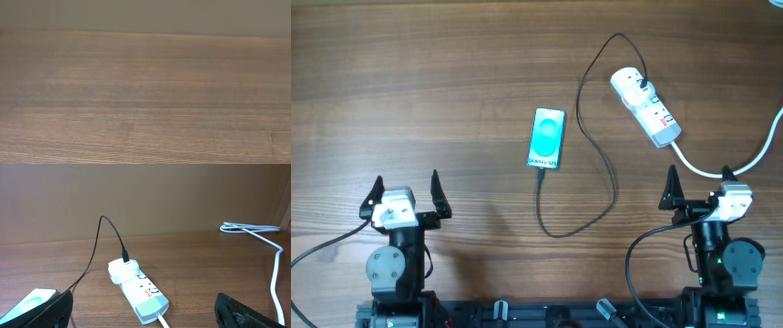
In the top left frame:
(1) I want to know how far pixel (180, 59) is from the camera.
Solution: Pixel (180, 59) sits about 53.3 cm away.
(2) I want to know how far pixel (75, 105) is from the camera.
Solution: Pixel (75, 105) sits about 43.5 cm away.
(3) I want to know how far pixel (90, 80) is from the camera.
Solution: Pixel (90, 80) sits about 48.8 cm away.
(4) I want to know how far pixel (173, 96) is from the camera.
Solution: Pixel (173, 96) sits about 44.3 cm away.
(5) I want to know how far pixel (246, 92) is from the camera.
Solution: Pixel (246, 92) sits about 44.0 cm away.
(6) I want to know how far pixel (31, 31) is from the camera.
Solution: Pixel (31, 31) sits about 66.8 cm away.
